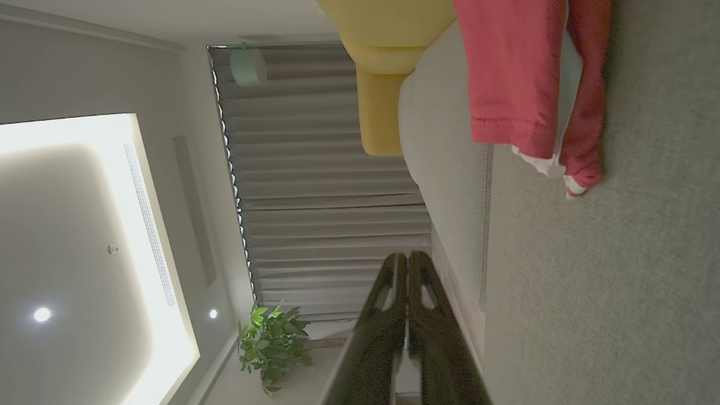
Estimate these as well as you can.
farther one between point 133,60 and point 94,383:
point 133,60
range to point 86,52:
250 cm
extra depth of point 163,404 over point 7,217:
80 cm
range to point 106,179:
268 cm
depth reading for point 394,7:
78 cm
